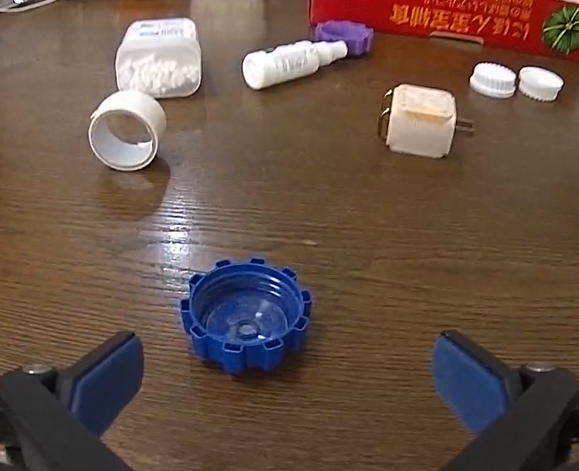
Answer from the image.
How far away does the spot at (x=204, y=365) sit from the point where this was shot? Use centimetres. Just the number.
21.8
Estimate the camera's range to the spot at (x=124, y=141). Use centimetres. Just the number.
32.0
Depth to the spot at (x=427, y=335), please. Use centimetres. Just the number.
23.5
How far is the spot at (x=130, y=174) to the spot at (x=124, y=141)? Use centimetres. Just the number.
2.1
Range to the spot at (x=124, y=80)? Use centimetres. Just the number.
37.9
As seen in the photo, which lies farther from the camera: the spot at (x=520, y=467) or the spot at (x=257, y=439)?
spot at (x=257, y=439)
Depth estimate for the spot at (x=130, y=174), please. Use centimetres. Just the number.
32.0
